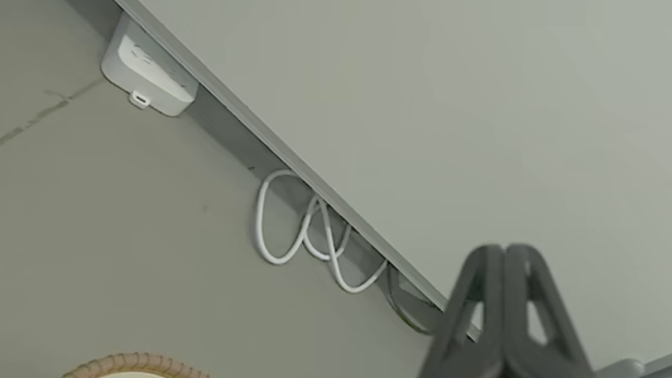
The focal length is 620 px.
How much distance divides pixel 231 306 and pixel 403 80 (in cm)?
30.2

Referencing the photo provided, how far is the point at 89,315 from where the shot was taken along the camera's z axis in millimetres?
604

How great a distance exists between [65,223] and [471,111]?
15.69 inches

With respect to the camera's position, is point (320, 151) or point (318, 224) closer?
point (320, 151)

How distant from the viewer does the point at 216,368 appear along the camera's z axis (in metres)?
0.656

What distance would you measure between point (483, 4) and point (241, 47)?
261mm

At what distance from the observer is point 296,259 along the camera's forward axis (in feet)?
2.654

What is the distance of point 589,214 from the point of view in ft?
2.308

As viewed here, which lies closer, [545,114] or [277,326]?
[545,114]

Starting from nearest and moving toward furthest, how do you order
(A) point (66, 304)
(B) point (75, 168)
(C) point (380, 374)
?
1. (A) point (66, 304)
2. (B) point (75, 168)
3. (C) point (380, 374)

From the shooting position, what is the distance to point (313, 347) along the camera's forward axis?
29.76 inches

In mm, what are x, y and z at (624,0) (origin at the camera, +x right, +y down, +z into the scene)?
(272, -186, 558)

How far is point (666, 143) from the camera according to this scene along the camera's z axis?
62.2 cm

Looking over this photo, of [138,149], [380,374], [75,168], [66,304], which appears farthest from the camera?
[380,374]

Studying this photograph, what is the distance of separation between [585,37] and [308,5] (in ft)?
0.918

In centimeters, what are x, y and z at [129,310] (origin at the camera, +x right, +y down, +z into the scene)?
(-18.2, 11.2, 63.0)

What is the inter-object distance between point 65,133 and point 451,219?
0.408m

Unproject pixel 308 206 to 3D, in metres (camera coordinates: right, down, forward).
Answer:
(-0.033, 0.024, 0.857)

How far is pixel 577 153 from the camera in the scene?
0.663 metres

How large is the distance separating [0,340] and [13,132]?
196 millimetres

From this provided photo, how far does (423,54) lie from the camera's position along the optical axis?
2.149 ft

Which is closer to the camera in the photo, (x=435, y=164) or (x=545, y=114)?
(x=545, y=114)

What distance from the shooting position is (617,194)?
0.676m
